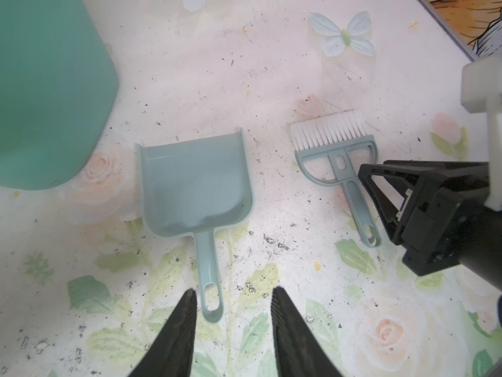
Along the gripper's forward direction, how far do the fingertips have left to the dustpan at (196,189)?
A) 2.0 centimeters B) 4.0 centimeters C) 8.0 centimeters D) 16.1 centimeters
=> D)
If the jaws kept going straight ahead, would they pass within 4 centimeters of the dustpan at (196,189)?
A) Yes B) No
=> B)
